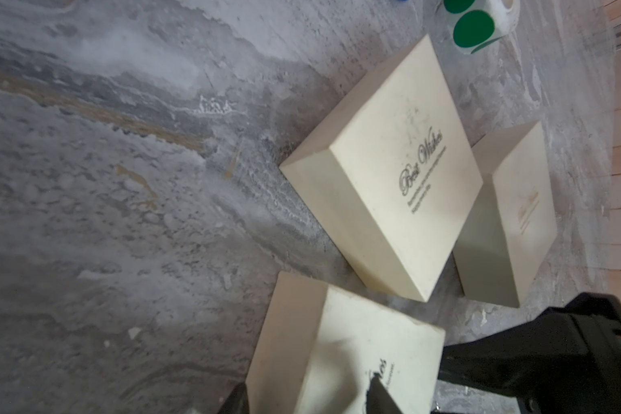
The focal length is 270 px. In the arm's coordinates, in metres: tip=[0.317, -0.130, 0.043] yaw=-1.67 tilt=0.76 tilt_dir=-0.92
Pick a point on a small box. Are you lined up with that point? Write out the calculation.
Small box: at (332, 337)
Where the gripper would land if lowered straight down: (308, 391)
Error right in the picture: about 0.003 m
Error up in the picture: about 0.020 m
Picture right, in the arm's axes = (cos(yaw), sin(yaw)) = (cos(-1.67), sin(-1.67)) = (-0.099, -0.995)
Picture up, in the arm's axes = (-sin(yaw), cos(yaw)) = (0.995, -0.099)
Move = error right * picture right + error up * picture up = 0.003 * (-0.099, -0.995) + 0.020 * (0.995, -0.099) = (0.020, -0.005) m
New position = tip + move = (0.317, -0.130) + (0.020, -0.005) = (0.337, -0.135) m
Length of the move = sqrt(0.020^2 + (-0.005)^2) = 0.021 m
Lined up (within 0.02 m)? 0.021 >= 0.02, so no
